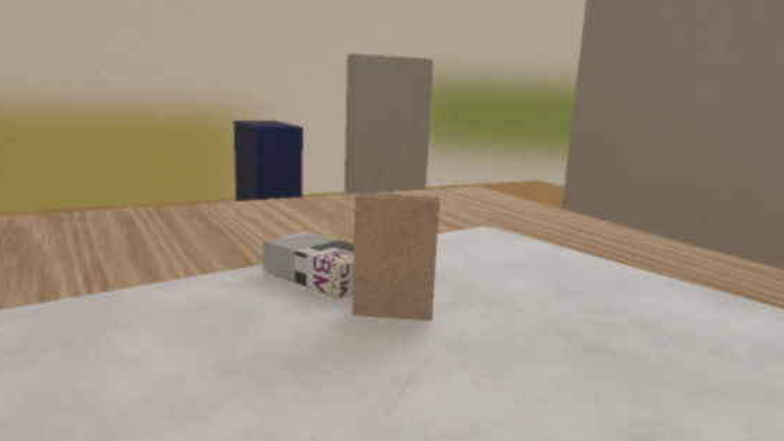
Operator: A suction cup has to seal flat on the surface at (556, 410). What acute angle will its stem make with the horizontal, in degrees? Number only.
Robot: 90
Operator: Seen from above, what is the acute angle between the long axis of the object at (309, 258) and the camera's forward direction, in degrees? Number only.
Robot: 52
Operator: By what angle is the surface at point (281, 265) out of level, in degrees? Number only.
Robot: 90
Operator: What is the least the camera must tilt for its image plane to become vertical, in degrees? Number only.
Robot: 13
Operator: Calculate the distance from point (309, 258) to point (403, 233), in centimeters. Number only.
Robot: 8
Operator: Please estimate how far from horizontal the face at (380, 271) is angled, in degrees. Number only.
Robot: 90
